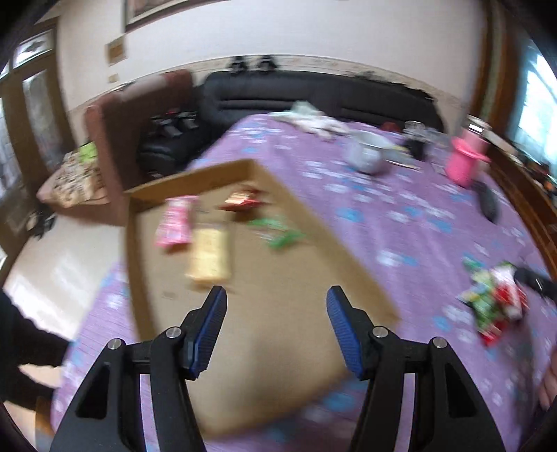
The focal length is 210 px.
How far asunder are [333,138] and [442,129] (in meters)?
1.401

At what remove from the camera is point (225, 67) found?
1.295 metres

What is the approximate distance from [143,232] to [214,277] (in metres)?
0.134

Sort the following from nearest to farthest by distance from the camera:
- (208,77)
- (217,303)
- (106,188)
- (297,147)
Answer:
(217,303) < (297,147) < (106,188) < (208,77)

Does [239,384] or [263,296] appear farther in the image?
[263,296]

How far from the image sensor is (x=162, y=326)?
17.3 centimetres

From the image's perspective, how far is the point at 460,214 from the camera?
31.3 cm

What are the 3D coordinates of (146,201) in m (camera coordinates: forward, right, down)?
(0.272, -0.193, -0.047)

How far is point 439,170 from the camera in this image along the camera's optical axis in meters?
0.433

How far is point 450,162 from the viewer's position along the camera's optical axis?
403mm

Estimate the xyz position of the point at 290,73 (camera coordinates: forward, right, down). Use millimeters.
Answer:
(1179, 94, -1108)

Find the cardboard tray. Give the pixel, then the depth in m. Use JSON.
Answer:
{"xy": [348, 257], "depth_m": 0.208}

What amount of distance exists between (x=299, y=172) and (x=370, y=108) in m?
1.251

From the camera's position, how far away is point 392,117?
1.178 metres

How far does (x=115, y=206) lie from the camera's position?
114.3 cm

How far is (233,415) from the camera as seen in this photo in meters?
0.125

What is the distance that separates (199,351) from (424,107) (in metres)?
1.782

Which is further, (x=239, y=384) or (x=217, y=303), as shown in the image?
(x=239, y=384)
